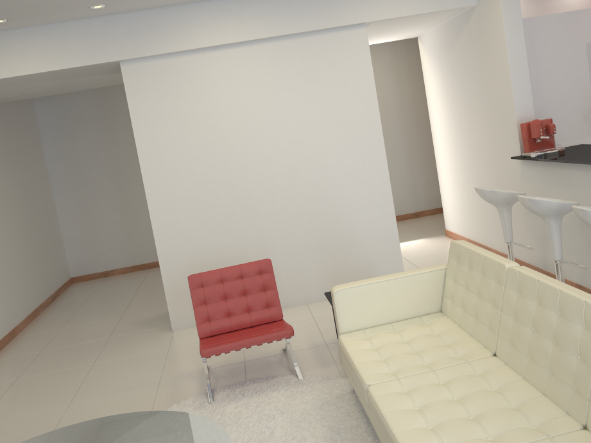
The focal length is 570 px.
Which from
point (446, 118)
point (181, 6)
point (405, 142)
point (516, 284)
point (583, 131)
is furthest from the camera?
point (405, 142)

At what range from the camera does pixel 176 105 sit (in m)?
5.57

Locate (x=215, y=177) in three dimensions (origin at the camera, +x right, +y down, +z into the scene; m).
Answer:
(-0.81, -0.45, 5.72)

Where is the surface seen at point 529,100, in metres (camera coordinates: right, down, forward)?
(2.25, -1.16, 5.42)

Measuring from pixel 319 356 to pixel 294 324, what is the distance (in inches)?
33.9

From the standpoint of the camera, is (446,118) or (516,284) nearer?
(516,284)

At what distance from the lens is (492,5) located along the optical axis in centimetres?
541

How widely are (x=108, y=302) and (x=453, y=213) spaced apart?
185 inches

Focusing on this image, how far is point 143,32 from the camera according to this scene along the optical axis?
5352mm

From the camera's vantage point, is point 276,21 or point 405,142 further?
point 405,142

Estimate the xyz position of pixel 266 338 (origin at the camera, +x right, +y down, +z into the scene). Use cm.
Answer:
(-21, 84, 418)

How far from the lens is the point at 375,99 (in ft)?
19.0

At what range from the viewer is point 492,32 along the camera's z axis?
552 cm

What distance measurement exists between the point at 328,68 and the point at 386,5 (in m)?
0.85

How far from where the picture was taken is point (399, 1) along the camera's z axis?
560 cm

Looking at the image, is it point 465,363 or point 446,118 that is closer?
point 465,363

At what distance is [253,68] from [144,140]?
1293 mm

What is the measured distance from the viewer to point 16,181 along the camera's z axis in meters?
7.45

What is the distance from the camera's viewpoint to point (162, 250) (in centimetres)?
576

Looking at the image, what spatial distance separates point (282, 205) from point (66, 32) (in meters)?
2.67

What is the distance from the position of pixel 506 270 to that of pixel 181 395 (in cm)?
260

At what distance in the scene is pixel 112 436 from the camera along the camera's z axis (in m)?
3.07

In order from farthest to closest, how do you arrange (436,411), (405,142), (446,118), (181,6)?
(405,142), (446,118), (181,6), (436,411)
